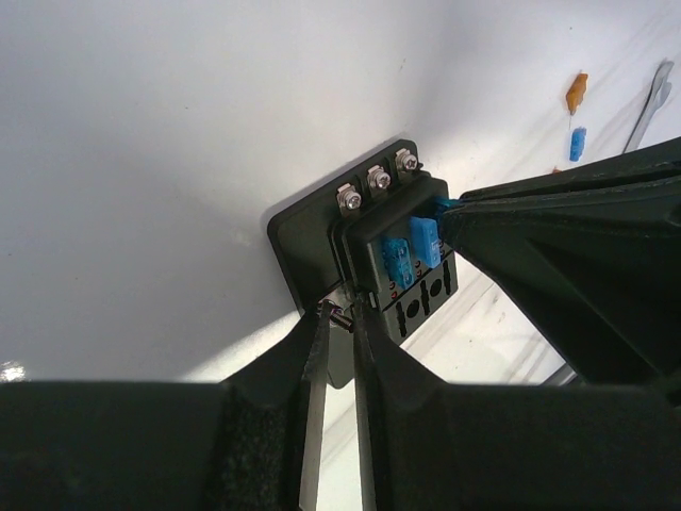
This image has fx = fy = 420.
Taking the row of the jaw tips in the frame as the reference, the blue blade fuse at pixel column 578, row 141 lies above it.
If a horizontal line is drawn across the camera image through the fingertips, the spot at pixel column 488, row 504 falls below it.
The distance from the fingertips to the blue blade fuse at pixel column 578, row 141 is 8.8 in.
